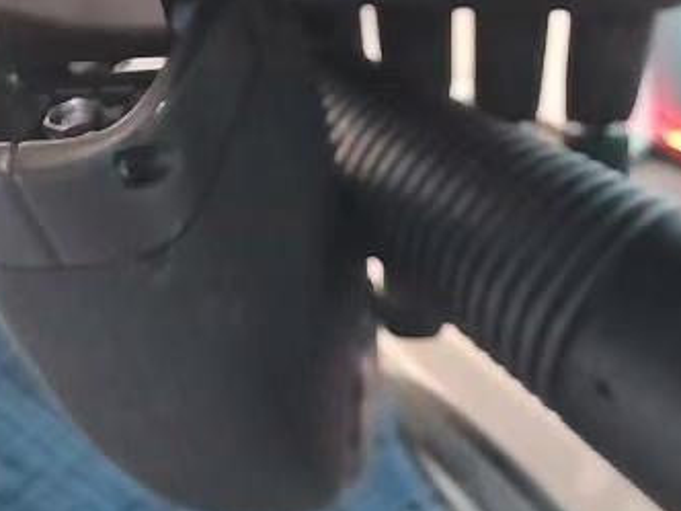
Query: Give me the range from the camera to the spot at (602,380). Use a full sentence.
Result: The distance between the lens and the spot at (602,380) is 2.6 inches.
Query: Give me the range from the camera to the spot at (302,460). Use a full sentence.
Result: The distance between the lens and the spot at (302,460) is 3.3 inches.
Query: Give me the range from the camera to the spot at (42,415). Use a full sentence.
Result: The distance between the lens and the spot at (42,415) is 7.0 inches.
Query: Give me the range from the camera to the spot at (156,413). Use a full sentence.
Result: The distance between the lens and the spot at (156,413) is 3.0 inches.
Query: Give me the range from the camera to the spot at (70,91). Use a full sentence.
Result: The distance between the lens and the spot at (70,91) is 2.6 inches.
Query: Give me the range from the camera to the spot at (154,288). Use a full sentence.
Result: The distance between the lens and the spot at (154,288) is 2.6 inches.
